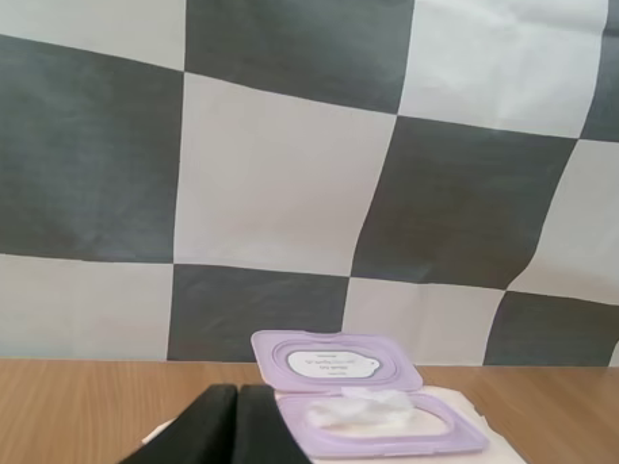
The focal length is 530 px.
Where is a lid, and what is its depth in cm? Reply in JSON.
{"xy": [301, 363], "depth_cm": 34.6}
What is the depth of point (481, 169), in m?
0.418
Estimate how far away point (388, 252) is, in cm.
46.3
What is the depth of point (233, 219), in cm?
43.1
